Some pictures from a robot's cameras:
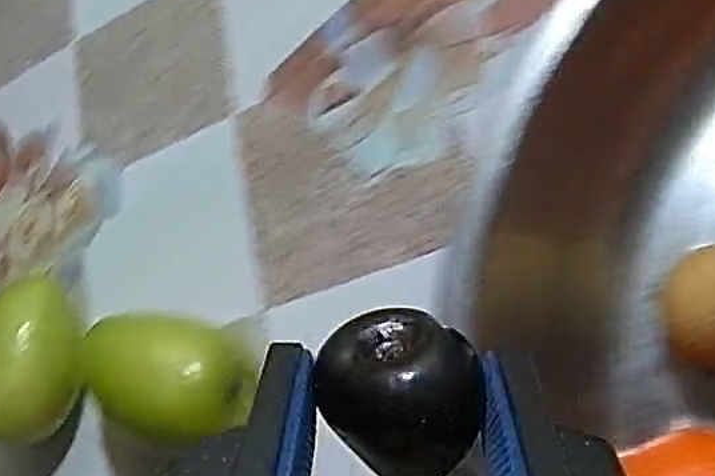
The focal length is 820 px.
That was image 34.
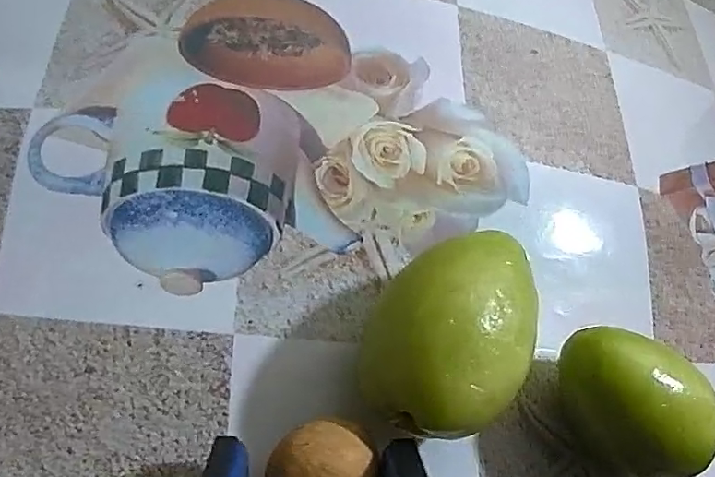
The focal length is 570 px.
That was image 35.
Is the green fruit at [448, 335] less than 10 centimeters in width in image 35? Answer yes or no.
yes

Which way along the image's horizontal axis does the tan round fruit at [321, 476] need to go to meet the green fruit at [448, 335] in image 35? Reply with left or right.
right

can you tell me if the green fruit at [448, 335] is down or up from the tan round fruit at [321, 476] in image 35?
up

